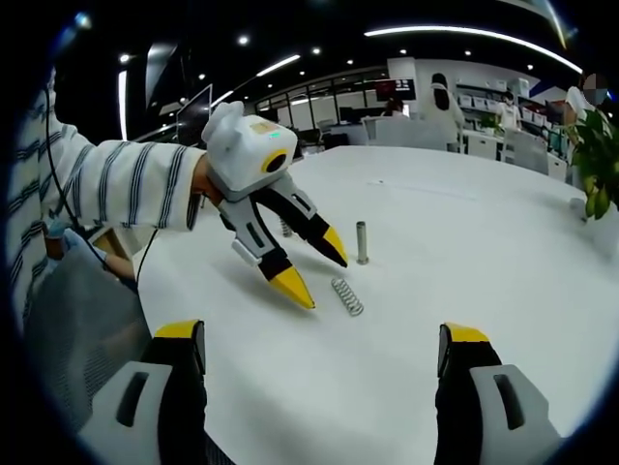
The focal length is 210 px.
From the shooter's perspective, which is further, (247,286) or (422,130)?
(422,130)

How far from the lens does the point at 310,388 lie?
139 mm

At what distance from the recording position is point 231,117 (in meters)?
0.133

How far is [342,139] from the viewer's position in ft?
14.449

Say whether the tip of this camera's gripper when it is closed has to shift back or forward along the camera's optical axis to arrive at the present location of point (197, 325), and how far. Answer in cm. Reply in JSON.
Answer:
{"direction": "back", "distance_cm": 4.4}

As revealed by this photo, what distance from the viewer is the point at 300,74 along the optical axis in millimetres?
4494

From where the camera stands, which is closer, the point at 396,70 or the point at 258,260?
the point at 258,260

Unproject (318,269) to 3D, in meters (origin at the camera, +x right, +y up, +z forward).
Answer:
(0.002, -0.044, 0.271)

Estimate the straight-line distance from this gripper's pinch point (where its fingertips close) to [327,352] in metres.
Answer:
0.063

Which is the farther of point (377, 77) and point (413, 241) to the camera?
point (377, 77)

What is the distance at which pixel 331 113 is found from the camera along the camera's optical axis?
4945mm

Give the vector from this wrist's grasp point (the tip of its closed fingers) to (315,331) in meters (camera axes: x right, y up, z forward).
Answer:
(-0.006, -0.034, 0.065)

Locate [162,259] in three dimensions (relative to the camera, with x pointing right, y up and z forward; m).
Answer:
(-0.354, -0.051, 0.366)

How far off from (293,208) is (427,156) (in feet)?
2.652

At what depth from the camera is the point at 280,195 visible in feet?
0.700

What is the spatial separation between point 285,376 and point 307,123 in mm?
6155

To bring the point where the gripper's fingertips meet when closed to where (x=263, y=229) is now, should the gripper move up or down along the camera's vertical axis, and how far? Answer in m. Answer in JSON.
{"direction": "up", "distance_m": 0.069}

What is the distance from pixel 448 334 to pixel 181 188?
0.265 meters

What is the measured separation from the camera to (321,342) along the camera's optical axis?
179mm

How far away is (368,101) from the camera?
4.440m

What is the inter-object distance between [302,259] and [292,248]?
3.5 cm

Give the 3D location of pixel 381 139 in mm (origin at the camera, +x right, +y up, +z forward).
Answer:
(400, 605, 1138)

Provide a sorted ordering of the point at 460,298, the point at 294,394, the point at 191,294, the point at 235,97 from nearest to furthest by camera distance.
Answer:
the point at 294,394
the point at 460,298
the point at 191,294
the point at 235,97

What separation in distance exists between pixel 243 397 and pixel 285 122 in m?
6.411

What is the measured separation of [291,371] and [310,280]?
12.2 centimetres

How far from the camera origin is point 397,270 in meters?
0.243

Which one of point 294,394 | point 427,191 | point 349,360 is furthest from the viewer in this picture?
point 427,191
